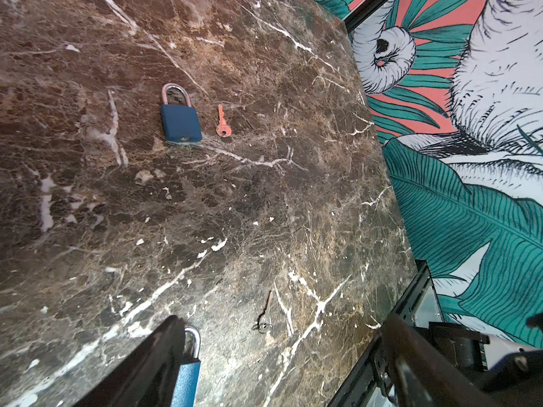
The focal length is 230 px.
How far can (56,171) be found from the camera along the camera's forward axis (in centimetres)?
19.2

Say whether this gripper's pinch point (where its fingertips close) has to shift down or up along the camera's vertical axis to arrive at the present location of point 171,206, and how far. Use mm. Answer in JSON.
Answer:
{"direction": "up", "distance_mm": 46}

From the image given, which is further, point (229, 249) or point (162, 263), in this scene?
point (229, 249)

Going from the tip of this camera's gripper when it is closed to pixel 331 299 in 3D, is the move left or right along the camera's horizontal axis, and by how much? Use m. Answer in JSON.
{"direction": "right", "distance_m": 0.094}

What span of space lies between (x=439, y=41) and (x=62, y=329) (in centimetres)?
84.4

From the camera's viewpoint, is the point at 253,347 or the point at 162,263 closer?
the point at 162,263

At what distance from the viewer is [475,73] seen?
51.5cm

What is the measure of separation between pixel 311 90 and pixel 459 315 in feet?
2.331

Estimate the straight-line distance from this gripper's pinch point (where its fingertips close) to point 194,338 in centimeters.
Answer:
17.1

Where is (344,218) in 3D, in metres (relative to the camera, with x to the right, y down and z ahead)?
(0.145, 0.027, 0.445)

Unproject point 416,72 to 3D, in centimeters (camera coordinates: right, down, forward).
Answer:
(40.3, -33.9, 60.3)

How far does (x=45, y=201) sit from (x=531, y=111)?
0.810 metres

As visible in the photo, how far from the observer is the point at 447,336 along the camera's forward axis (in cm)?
36.2

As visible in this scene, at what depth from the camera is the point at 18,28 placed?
194mm

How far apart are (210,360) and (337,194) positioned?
325 mm

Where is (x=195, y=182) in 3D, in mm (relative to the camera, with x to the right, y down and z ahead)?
(-86, -23, 265)

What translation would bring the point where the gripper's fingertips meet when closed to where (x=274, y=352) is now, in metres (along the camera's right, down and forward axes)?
(0.000, 0.124, 0.191)

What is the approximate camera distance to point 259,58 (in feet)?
1.233

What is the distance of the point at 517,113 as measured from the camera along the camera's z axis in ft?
1.569

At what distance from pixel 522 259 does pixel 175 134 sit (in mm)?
773

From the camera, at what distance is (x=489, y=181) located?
0.532 metres

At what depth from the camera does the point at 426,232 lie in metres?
0.655

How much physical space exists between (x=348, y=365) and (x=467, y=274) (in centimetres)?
47.6

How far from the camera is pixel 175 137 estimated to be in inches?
9.81

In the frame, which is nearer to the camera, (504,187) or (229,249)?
(229,249)

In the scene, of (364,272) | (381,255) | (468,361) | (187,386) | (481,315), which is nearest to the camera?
(187,386)

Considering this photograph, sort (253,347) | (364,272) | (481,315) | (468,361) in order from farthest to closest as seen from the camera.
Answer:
(481,315)
(364,272)
(468,361)
(253,347)
